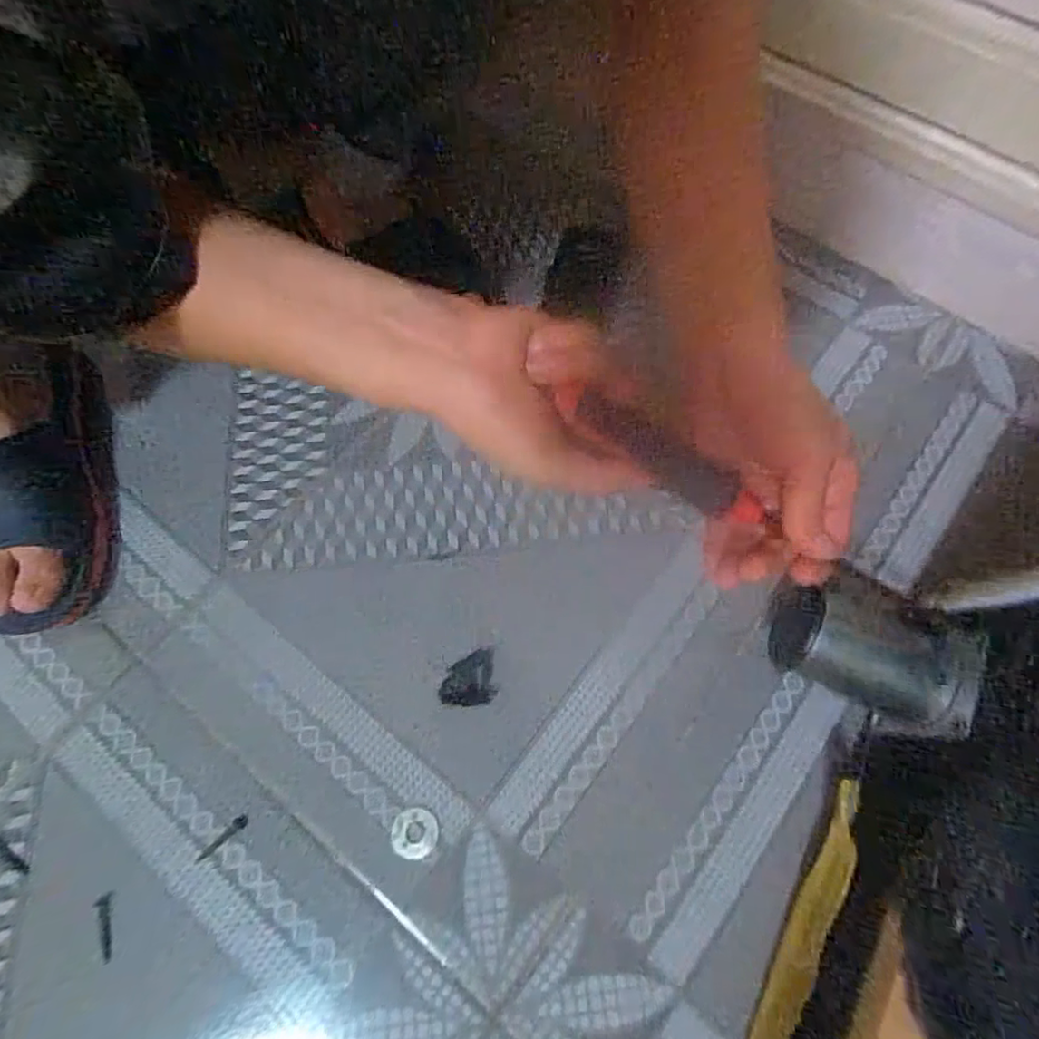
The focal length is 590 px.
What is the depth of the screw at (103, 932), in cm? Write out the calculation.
Opposite edges: (104, 893), (103, 963)
Physical size: about 3.9 cm
Apparent size = sqrt((104 - 103)^2 + (963 - 893)^2) = 70 px
Depth = focal length * physical size / apparent size = 590 * 3.9 / 70 = 32.9 cm
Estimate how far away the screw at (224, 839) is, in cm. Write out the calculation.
Opposite edges: (196, 862), (245, 813)
Physical size: about 4.1 cm
Apparent size = sqrt((245 - 196)^2 + (862 - 813)^2) = 69 px
Depth = focal length * physical size / apparent size = 590 * 4.1 / 69 = 35.1 cm
